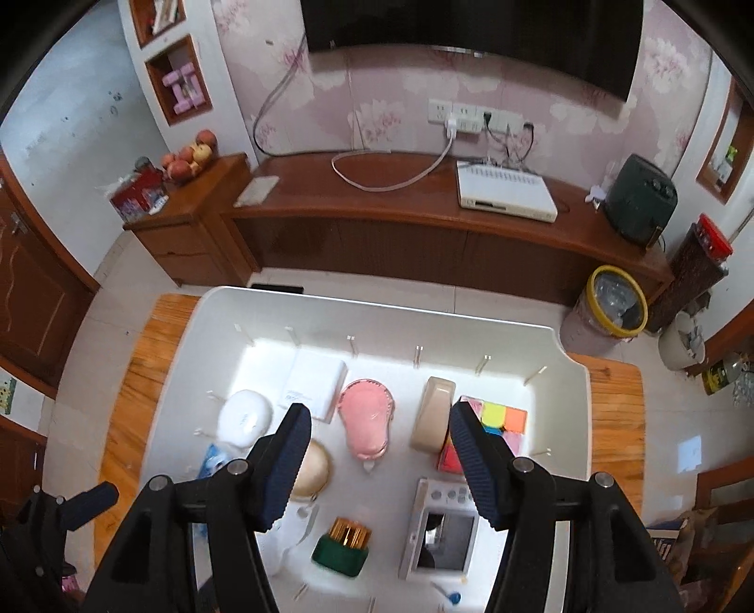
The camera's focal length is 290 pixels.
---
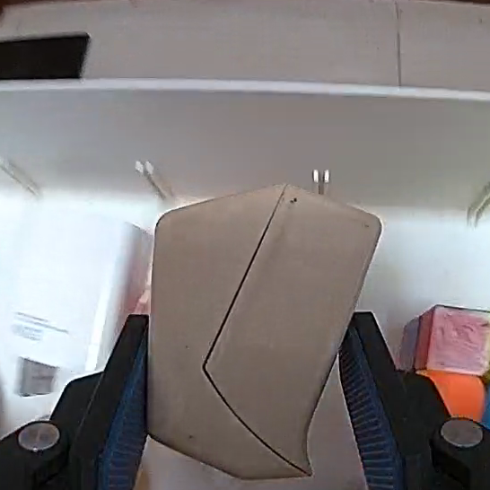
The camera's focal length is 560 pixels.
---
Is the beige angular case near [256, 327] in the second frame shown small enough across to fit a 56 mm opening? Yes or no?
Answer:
Yes.
